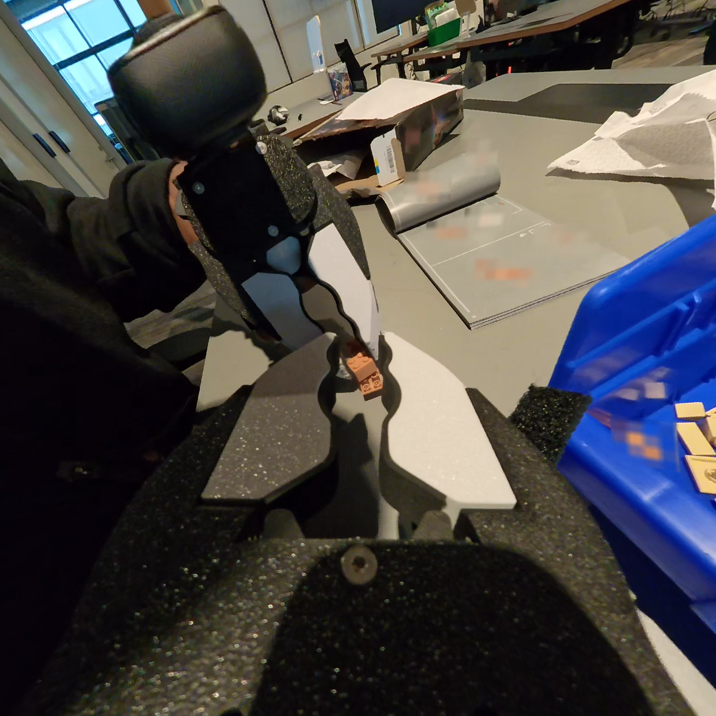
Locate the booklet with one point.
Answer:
(503, 263)

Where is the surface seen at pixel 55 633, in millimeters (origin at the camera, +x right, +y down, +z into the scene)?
(-159, 145, 158)

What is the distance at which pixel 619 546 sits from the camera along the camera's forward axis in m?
0.125

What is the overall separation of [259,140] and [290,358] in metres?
0.132

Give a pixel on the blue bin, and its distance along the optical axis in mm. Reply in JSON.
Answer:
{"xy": [627, 348], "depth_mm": 107}

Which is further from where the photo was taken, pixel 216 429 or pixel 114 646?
pixel 216 429

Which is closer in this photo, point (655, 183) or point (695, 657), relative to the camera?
point (695, 657)

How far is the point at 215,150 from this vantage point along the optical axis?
154 mm

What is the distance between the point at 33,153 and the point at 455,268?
3.503 metres

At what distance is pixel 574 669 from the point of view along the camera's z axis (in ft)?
0.131

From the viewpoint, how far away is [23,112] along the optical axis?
2.190 metres

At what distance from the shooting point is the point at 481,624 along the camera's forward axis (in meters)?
0.044

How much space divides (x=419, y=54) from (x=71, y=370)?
4211mm

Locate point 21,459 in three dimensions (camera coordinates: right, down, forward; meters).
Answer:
(-0.180, 0.054, 0.161)

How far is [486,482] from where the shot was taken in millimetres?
67

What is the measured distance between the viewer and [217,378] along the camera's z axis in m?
0.284

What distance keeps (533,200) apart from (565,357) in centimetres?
30.2

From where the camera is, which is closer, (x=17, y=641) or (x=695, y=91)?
(x=17, y=641)

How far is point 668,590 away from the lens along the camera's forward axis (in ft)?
0.371
